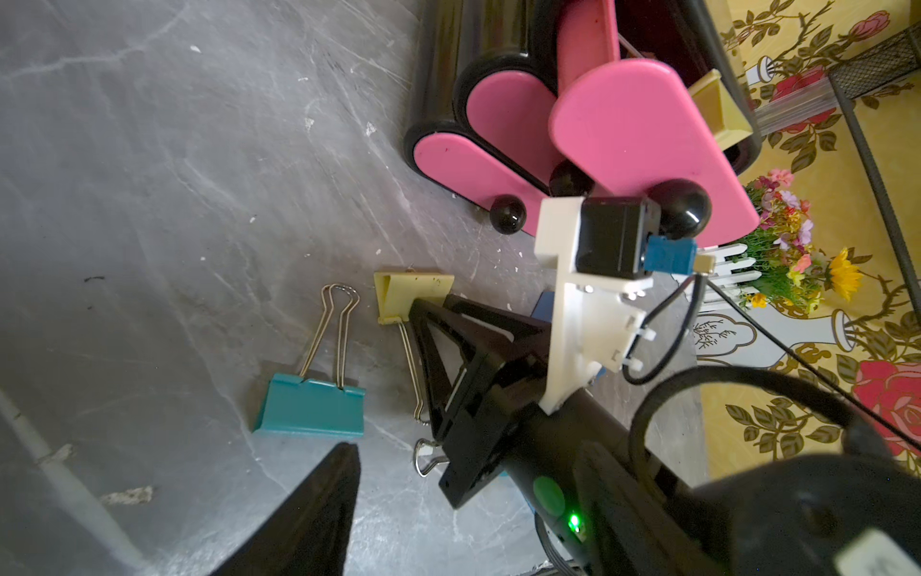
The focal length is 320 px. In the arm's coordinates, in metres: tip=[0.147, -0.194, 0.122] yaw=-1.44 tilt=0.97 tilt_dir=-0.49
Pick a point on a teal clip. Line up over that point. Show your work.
Teal clip: at (311, 406)
Going straight down, the gripper lands at: (336, 423)
Error right in the picture ≈ -0.013 m
Error up in the picture ≈ 0.009 m
Picture right, in the arm's axes = (cos(yaw), sin(yaw)) = (cos(-1.44), sin(-1.44)) = (0.130, -0.991)
Picture up, in the arm's axes = (-sin(yaw), cos(yaw)) = (0.991, 0.130)
Move = error right × picture right + error up × picture up = -0.013 × (0.130, -0.991) + 0.009 × (0.991, 0.130) = (0.007, 0.014) m
Target = tip + move = (0.147, -0.194) + (0.007, 0.014) = (0.154, -0.180) m
Distance to move = √(0.007² + 0.014²) = 0.016 m
Lined up before moving (within 0.02 m)? 0.016 < 0.02, so yes
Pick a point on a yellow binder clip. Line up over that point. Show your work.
Yellow binder clip: at (717, 109)
Going straight down, the gripper lands at: (336, 423)
Error right in the picture ≈ 0.097 m
Error up in the picture ≈ 0.129 m
Picture right, in the arm's axes = (cos(yaw), sin(yaw)) = (cos(-1.44), sin(-1.44)) = (0.130, -0.991)
Picture up, in the arm's axes = (-sin(yaw), cos(yaw)) = (0.991, 0.130)
Move = error right × picture right + error up × picture up = 0.097 × (0.130, -0.991) + 0.129 × (0.991, 0.130) = (0.140, -0.079) m
Target = tip + move = (0.147, -0.194) + (0.140, -0.079) = (0.287, -0.273) m
Distance to move = √(0.140² + (-0.079)²) = 0.161 m
Lined up before moving (within 0.02 m)? 0.161 ≥ 0.02, so no
